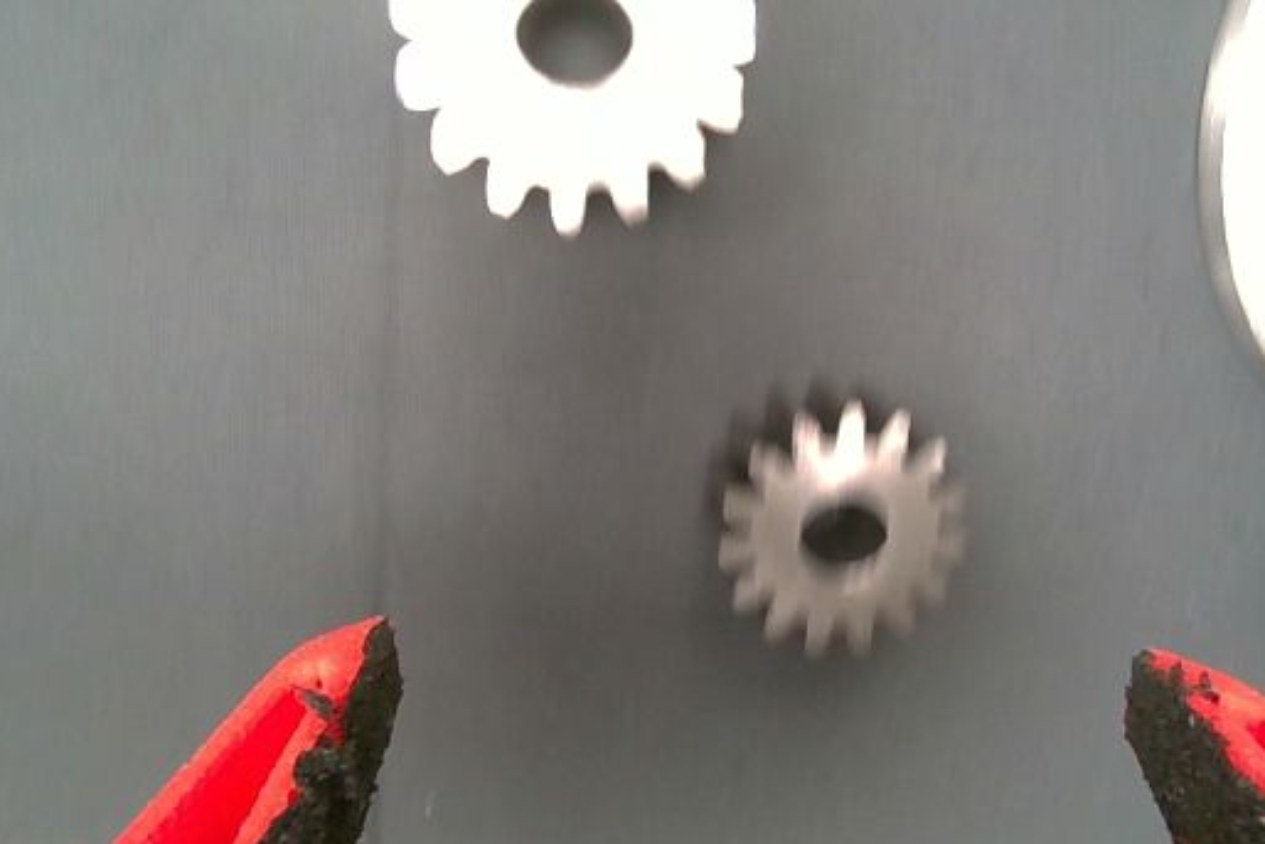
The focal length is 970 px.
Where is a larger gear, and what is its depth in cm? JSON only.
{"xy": [572, 33], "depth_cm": 15.4}
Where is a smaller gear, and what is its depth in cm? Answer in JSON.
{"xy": [840, 532], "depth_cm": 16.8}
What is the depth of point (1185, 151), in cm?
17.4
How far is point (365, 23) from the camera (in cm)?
15.9
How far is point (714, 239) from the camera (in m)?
0.172
